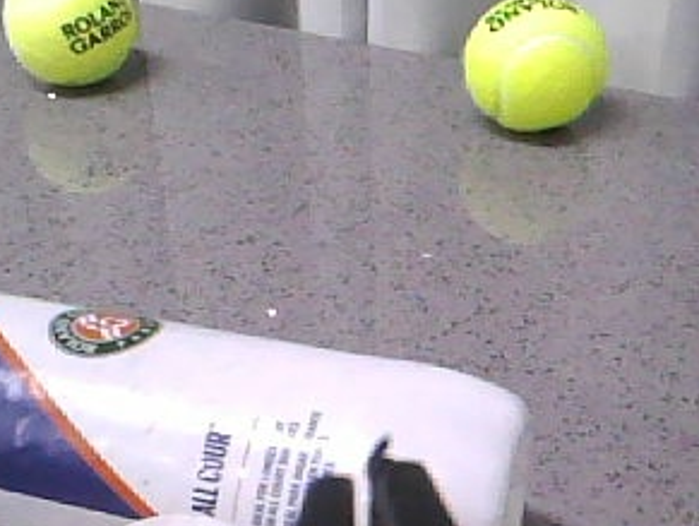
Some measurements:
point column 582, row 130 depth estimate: 23 in
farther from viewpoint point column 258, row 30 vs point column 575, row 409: Point column 258, row 30
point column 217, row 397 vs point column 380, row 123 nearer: Point column 217, row 397
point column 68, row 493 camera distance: 12 in
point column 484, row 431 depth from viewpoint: 11 in
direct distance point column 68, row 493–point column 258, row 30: 18 in
